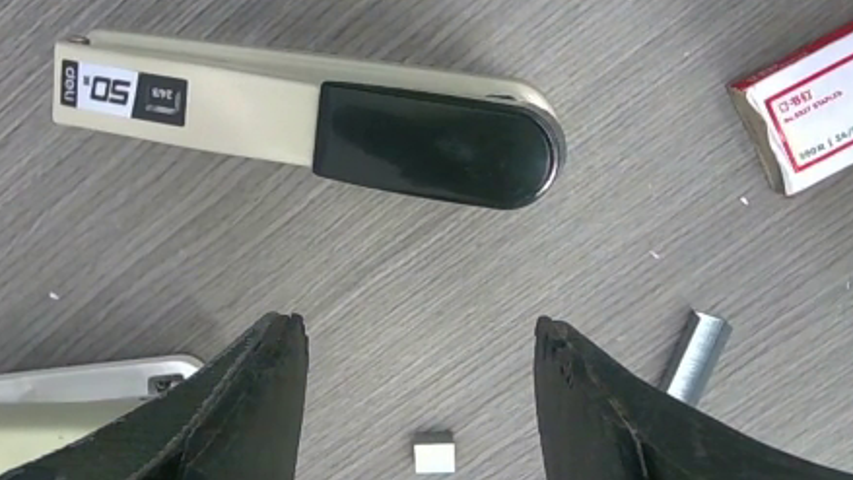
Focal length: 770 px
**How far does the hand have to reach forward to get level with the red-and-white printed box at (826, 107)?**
around 3.9in

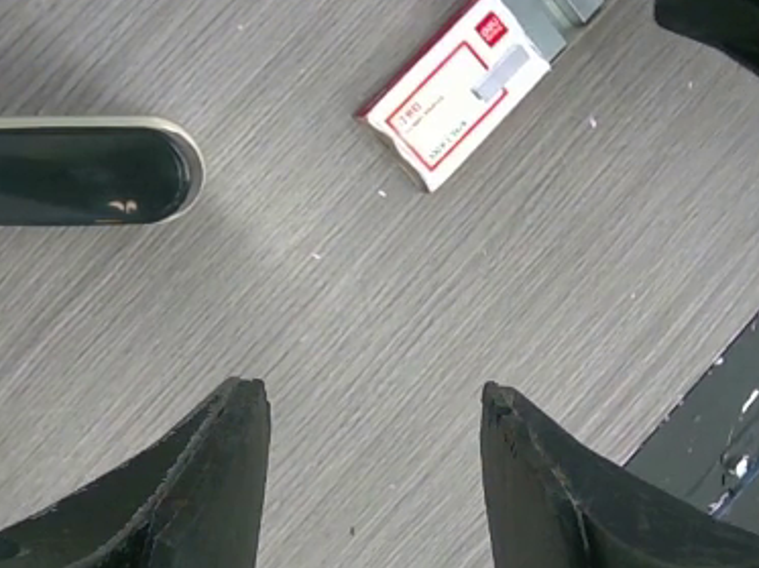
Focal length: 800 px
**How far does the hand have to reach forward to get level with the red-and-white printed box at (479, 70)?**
around 6.8in

